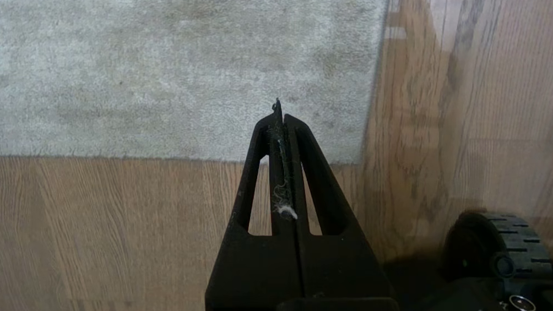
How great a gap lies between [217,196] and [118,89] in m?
0.210

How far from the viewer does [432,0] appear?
17.58 inches

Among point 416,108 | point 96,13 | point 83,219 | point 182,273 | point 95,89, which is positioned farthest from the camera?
point 182,273

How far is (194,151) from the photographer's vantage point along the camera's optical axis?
0.495 m

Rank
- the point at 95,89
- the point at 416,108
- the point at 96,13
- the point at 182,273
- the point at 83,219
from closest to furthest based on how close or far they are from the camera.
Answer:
1. the point at 96,13
2. the point at 95,89
3. the point at 416,108
4. the point at 83,219
5. the point at 182,273

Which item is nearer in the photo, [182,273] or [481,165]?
[481,165]

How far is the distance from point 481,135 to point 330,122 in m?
0.220

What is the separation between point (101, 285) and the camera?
0.600 meters

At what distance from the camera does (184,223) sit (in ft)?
1.820

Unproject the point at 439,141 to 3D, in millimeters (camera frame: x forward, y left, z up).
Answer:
(521, -230, 19)

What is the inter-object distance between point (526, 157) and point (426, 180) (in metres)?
0.143

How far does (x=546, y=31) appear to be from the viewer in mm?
468

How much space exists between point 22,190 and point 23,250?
0.123 meters

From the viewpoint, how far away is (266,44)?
0.446 meters

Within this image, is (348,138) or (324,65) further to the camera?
(348,138)

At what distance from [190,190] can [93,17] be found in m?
0.271

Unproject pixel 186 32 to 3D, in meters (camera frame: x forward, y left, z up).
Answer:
(0.435, 0.114, 0.155)

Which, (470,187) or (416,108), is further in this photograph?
(470,187)

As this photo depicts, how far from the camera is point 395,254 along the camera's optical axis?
596 millimetres

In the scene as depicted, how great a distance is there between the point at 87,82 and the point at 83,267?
1.080ft

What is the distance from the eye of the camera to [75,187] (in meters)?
0.522

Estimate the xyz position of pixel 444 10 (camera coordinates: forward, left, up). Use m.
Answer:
(0.451, -0.208, 0.181)

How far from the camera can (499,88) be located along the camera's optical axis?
1.621 feet
